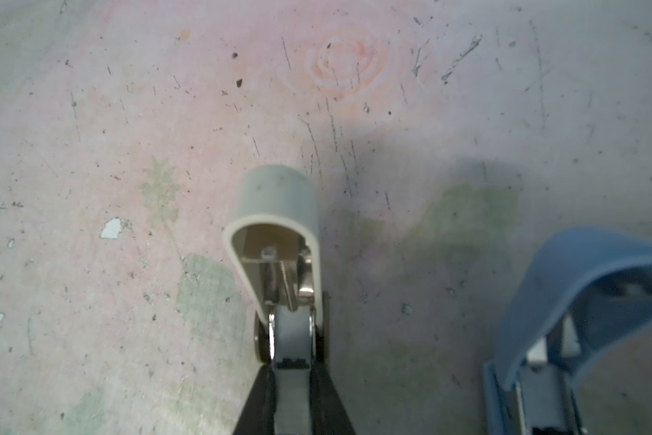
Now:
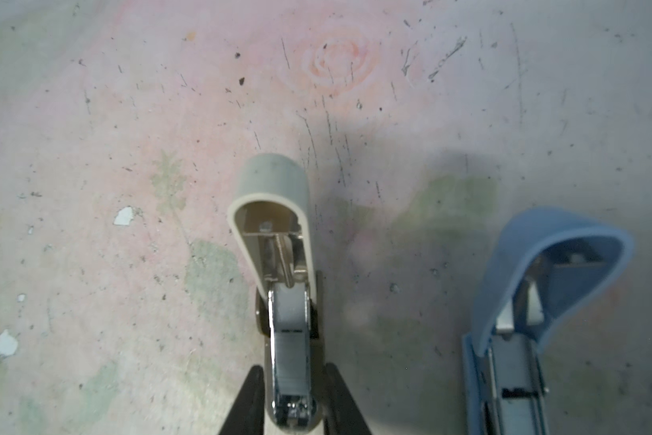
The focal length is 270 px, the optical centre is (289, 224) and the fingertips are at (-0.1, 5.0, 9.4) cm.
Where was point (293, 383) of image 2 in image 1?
[296, 423]
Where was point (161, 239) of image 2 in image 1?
[151, 254]
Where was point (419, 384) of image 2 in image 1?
[435, 417]
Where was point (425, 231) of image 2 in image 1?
[440, 246]
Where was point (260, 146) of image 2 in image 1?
[259, 152]
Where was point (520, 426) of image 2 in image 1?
out of view
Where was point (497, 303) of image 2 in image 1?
[532, 335]
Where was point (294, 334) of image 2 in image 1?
[296, 365]
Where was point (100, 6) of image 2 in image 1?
[89, 4]
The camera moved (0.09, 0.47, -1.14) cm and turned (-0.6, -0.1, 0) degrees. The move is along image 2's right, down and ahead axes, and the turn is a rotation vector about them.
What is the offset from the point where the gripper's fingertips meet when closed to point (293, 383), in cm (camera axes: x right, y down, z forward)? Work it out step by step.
Match in image 1: (296, 423)
Lens distortion: small
Corrected for the turn = (296, 423) rotated by (0.6, 0.1, 0) degrees = (296, 419)
Shift in y = 419 - 383 = 36 px
Pixels from centre = 419 - 224 = 195 px
Depth = (focal length · move down - pixels from centre · move ahead) / shift = (270 · 0.47 - 195 · (-1.14)) / 36 = (126.9 - (-222.3)) / 36 = 349.2 / 36 = 9.7 cm
Right of the camera ≈ 0.1 cm
Down from the camera ≈ 5.3 cm
From the fingertips = (right, down, depth) - fingertips = (0.1, 5.3, 9.7) - (-0.1, 5.0, 9.4) = (0.2, 0.3, 0.3) cm
Between the fingers? yes
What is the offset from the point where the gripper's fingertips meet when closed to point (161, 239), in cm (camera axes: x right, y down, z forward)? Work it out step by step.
Match in image 1: (151, 254)
Lens distortion: small, but non-square pixels can throw off triangulation
Estimated depth ≈ 14.6 cm
Right of the camera = (x - centre x) · depth / focal length = (161 - 289) · 14.6 / 270 = -6.9 cm
Down from the camera = (y - centre y) · depth / focal length = (239 - 224) · 14.6 / 270 = 0.8 cm
From the fingertips = (right, down, depth) - fingertips = (-6.9, 0.8, 14.6) - (-0.1, 5.0, 9.4) = (-6.8, -4.2, 5.2) cm
Between the fingers? no
